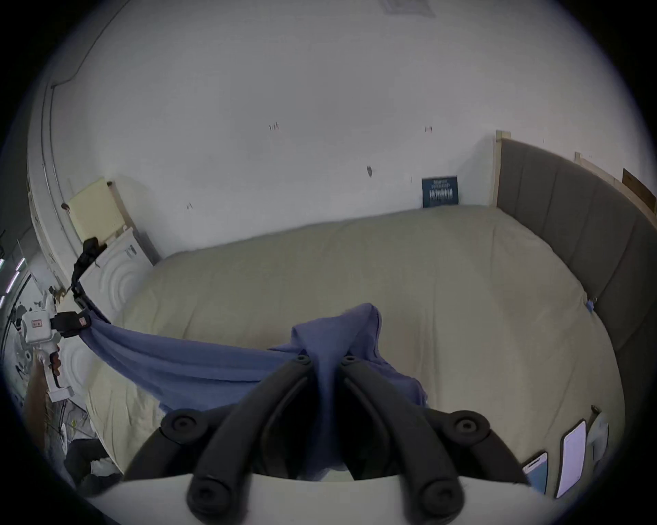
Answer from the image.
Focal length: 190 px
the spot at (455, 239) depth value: 21 inches
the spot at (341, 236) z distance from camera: 28 inches
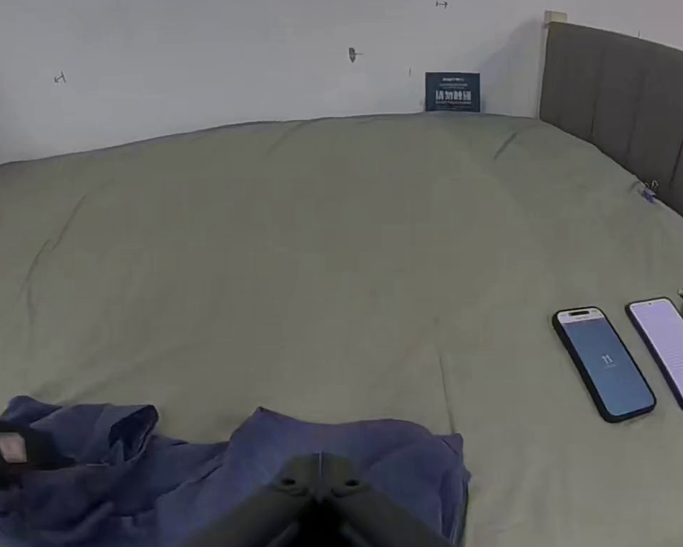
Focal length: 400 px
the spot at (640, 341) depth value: 15 inches
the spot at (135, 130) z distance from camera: 46 inches
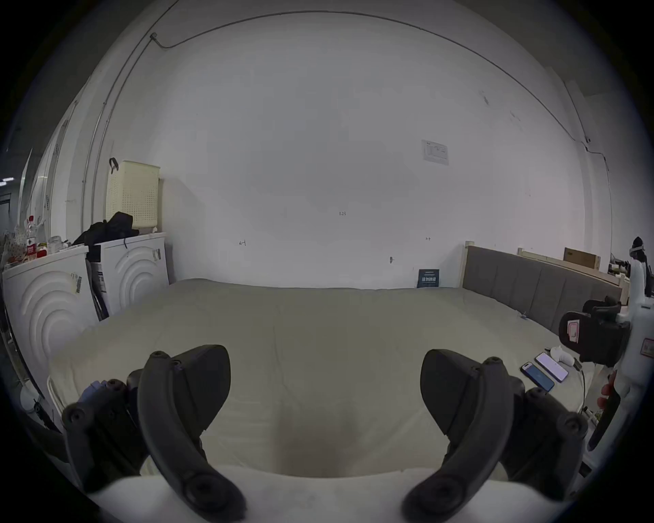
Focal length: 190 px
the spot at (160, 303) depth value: 28 inches
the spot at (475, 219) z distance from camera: 47 inches
